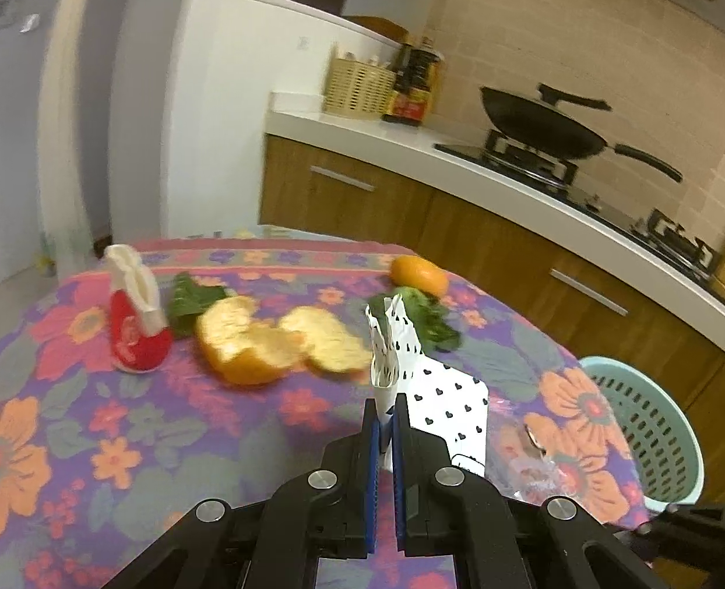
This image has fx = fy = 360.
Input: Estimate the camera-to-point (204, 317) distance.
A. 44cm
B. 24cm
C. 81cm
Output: B
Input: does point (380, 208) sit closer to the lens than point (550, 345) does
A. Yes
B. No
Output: B
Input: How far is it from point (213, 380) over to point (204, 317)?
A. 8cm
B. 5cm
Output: B
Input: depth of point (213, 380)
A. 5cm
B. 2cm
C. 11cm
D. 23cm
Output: D
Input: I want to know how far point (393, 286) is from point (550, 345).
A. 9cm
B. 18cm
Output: B
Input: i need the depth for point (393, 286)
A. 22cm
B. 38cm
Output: B
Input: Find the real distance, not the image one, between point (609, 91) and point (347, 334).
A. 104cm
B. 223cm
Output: A
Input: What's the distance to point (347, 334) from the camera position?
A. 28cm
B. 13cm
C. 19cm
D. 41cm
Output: A
